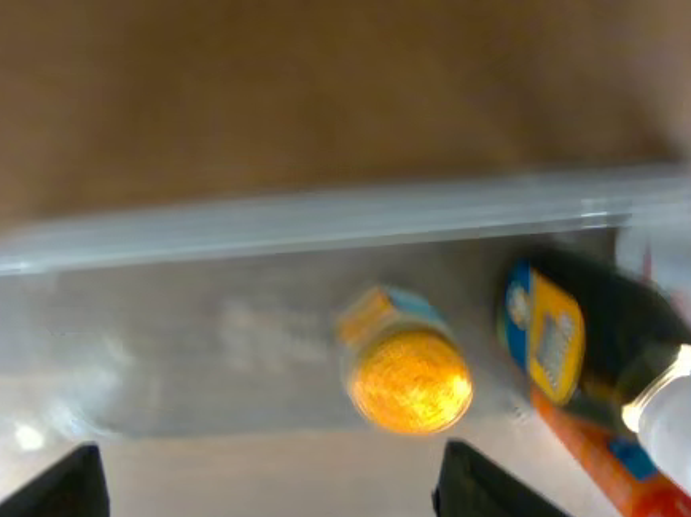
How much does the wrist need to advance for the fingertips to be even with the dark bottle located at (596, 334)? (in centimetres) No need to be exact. 6 cm more.
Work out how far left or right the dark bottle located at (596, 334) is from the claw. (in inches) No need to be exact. 4 in right to line up with the dark bottle located at (596, 334).
